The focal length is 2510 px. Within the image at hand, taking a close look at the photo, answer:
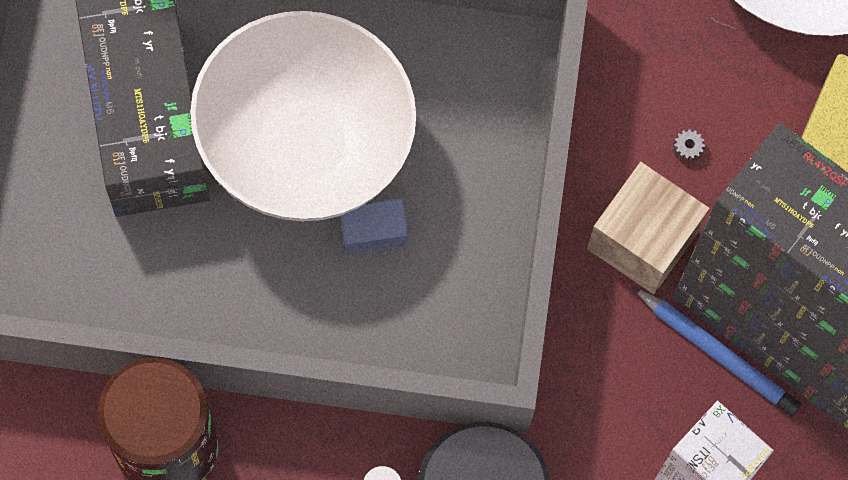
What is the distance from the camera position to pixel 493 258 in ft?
5.48

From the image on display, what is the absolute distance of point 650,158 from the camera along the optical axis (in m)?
1.70

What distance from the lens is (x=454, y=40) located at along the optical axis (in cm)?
171.2

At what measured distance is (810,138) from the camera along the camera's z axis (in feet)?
5.44

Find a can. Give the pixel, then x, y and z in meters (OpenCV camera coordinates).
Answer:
[158, 422], at (-0.160, 0.110, 1.514)

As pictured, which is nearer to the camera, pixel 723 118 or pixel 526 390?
pixel 526 390

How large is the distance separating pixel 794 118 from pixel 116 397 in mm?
507

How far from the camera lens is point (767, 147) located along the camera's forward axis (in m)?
1.47

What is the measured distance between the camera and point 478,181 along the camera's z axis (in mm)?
1685

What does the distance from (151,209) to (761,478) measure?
1.439 feet

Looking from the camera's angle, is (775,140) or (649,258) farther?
(649,258)

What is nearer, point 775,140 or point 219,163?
point 775,140

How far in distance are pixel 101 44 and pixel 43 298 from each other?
17.2cm

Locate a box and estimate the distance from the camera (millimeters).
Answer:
(141, 104), 1621 millimeters

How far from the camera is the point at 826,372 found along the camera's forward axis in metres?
1.58

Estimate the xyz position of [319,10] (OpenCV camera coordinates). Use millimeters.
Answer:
(-71, -157, 1716)

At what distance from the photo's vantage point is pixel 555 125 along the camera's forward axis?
5.318ft

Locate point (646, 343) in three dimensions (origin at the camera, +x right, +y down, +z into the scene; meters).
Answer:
(0.147, 0.068, 1.660)

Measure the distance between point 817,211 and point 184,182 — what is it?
42.0 cm
